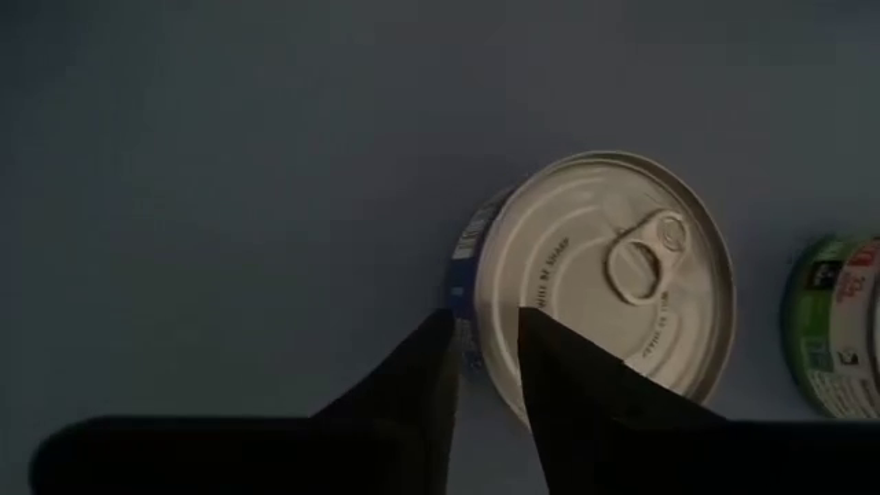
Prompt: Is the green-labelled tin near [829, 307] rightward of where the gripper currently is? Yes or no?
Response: Yes

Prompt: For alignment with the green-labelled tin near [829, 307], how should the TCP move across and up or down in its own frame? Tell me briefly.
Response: Go 136 mm right and 24 mm down.

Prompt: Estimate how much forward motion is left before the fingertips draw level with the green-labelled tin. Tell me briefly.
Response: 55 mm or so.

